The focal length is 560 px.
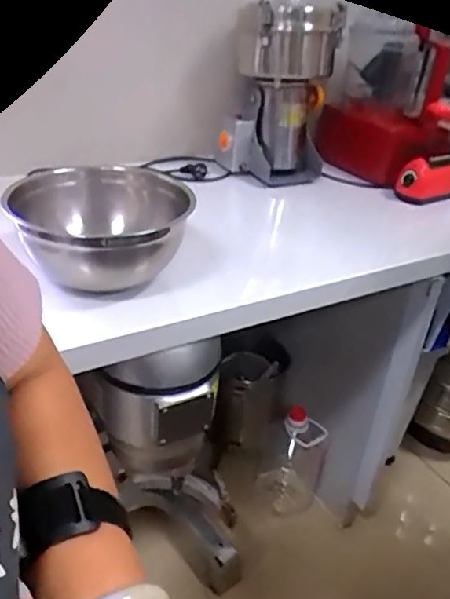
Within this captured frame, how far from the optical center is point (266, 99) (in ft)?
4.36

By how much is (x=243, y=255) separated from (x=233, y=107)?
1.155 feet

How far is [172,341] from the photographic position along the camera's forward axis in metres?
0.78

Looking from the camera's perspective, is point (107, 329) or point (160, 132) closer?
point (107, 329)

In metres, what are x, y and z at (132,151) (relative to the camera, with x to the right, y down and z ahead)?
(-0.233, -0.373, 1.409)

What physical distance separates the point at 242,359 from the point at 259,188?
1.615 feet

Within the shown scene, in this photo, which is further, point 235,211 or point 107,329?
point 235,211

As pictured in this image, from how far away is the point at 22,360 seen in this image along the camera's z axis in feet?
1.12

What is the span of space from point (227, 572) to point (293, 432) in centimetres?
38.9

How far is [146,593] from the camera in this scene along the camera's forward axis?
0.30 metres

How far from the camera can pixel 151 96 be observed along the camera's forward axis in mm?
1377

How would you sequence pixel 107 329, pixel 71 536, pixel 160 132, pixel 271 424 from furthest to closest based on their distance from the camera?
pixel 271 424
pixel 160 132
pixel 107 329
pixel 71 536

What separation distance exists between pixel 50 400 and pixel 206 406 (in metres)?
0.59

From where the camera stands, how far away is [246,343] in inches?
68.81

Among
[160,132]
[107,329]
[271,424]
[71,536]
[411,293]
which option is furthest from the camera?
[271,424]

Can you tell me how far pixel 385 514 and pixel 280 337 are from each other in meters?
0.57

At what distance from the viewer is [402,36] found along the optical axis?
1553 millimetres

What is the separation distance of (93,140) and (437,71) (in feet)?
3.08

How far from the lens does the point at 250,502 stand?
1.63 metres

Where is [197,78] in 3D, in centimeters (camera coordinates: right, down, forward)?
(-6.6, -53.0, 134.5)

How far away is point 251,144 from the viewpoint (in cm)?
134.4

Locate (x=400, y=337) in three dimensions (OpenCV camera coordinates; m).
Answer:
(0.401, 0.086, 1.289)

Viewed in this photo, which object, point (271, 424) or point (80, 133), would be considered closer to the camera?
point (80, 133)
